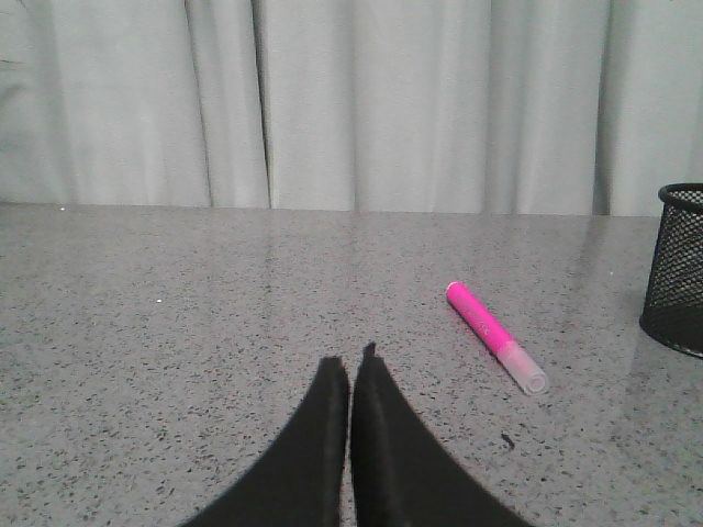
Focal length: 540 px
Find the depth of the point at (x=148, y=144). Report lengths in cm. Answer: 63.7 centimetres.
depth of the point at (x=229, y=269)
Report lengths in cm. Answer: Maybe 47.6 centimetres.
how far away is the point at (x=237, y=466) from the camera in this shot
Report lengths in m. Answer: 0.246 metres or so.
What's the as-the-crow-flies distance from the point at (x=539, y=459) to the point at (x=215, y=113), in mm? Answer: About 518 millimetres.
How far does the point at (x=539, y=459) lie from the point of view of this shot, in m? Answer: I'd say 0.254 metres.
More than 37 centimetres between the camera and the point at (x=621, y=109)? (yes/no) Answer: Yes.
